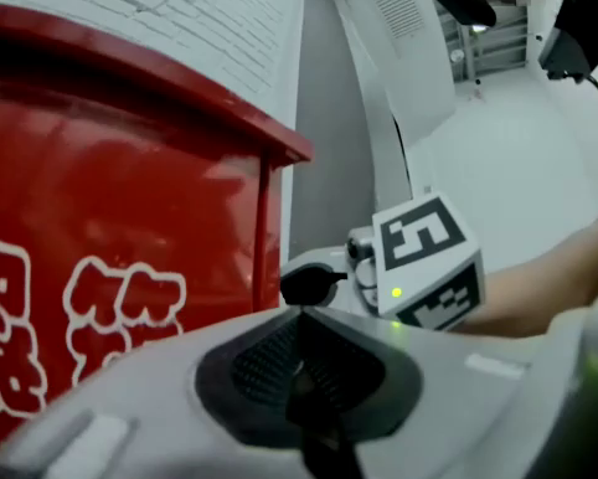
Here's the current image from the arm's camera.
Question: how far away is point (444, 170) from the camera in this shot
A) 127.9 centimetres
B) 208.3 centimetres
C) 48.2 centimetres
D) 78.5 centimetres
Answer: B

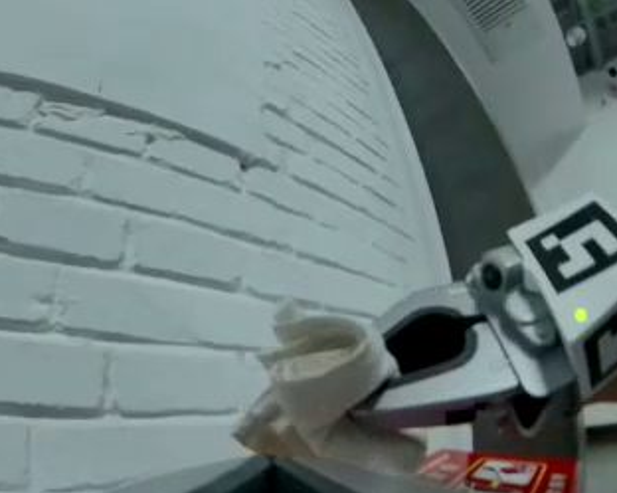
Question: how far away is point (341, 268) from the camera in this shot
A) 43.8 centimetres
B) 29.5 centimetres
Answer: A

